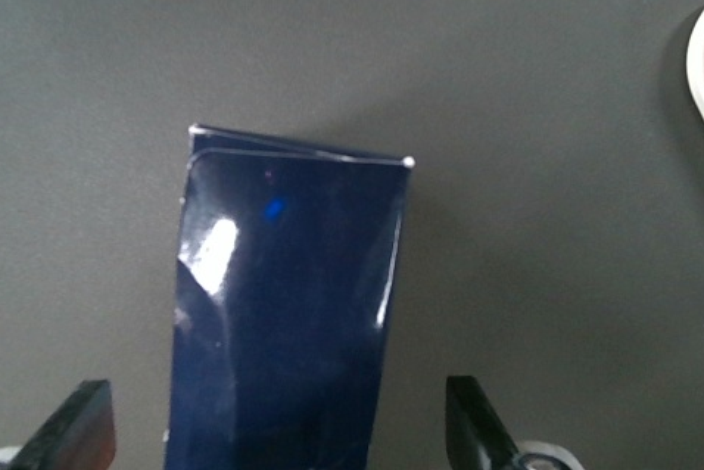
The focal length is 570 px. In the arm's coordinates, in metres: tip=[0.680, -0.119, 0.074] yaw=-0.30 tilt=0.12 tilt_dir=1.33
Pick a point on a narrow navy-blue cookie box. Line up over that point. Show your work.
Narrow navy-blue cookie box: pixel (290, 224)
Spot straight below the gripper: (274, 377)
Offset right in the picture ≈ 0.008 m
Offset up in the picture ≈ 0.049 m
Picture right, in the arm's axes = (cos(yaw), sin(yaw)) = (cos(-0.30), sin(-0.30)) = (0.955, -0.296)
Picture up, in the arm's axes = (-sin(yaw), cos(yaw)) = (0.296, 0.955)
Move = offset right · picture right + offset up · picture up = 0.008 · (0.955, -0.296) + 0.049 · (0.296, 0.955) = (0.022, 0.044) m
Goal = tip + move = (0.680, -0.119) + (0.022, 0.044) = (0.702, -0.075) m
Length of the move = √(0.022² + 0.044²) = 0.049 m
Lined up to begin with (within 0.02 m)? 0.049 ≥ 0.02, so no
